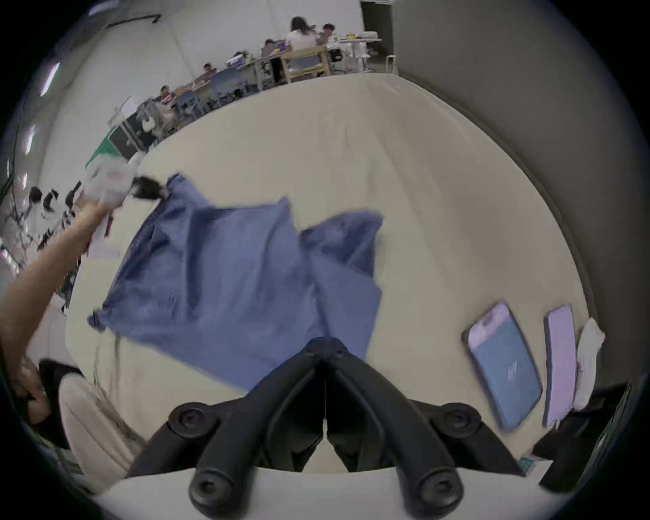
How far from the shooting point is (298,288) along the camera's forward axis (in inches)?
8.56

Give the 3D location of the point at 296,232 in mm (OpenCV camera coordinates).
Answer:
(-37, -37, 251)

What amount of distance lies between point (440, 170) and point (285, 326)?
337 millimetres

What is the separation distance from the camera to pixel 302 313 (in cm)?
20.4

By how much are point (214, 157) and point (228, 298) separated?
0.42 m

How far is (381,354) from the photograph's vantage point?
170mm

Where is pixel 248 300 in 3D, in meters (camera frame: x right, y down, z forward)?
(-0.091, 0.049, 0.217)

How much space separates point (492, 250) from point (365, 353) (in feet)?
0.69

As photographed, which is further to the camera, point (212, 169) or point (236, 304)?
point (212, 169)

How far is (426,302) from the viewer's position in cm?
18.4

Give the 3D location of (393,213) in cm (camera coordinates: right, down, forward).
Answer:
(9.1, -6.3, 24.1)

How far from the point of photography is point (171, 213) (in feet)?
1.09

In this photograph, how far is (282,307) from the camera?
0.21m

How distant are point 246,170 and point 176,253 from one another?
0.21 meters

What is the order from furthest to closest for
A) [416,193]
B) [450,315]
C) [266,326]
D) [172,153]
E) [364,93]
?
[172,153] → [364,93] → [416,193] → [266,326] → [450,315]

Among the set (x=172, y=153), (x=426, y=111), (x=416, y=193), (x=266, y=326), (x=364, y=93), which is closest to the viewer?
(x=266, y=326)

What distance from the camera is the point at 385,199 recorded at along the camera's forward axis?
0.25 meters

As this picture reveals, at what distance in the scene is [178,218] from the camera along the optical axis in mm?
323

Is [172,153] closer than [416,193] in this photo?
No

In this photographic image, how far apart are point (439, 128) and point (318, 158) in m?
0.31

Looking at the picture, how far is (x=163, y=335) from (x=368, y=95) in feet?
2.63

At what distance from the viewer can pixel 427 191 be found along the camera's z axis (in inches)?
9.82

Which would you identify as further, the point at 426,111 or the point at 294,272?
the point at 426,111
